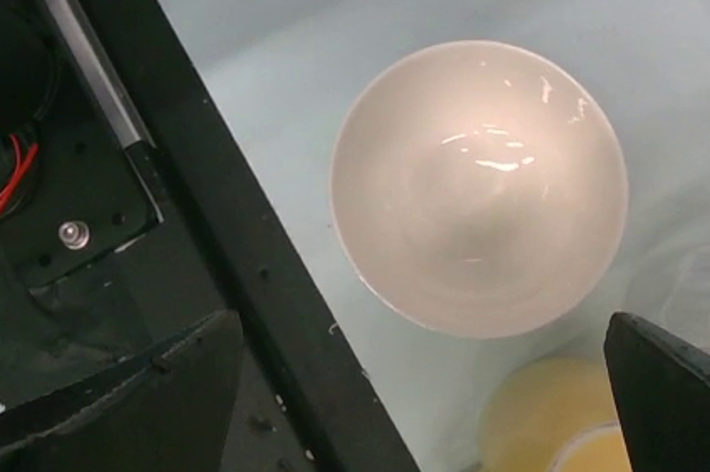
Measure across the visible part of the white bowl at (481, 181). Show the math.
Real span ≈ 11.7 cm
Edge pixels: (337, 142), (620, 236)
Apparent span = √((620 - 337)² + (236 - 142)²) = 298 px
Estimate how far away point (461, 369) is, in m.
0.314
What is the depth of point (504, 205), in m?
0.322
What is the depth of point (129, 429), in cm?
9.5
